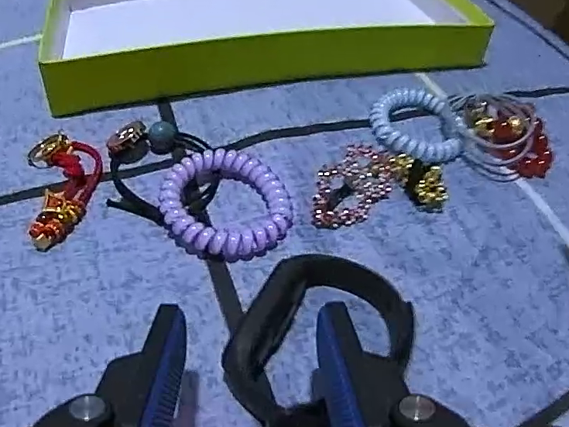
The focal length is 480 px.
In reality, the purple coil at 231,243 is 5 cm wide.
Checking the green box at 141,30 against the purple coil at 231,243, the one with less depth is the purple coil.
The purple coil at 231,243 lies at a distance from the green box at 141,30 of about 20 cm.
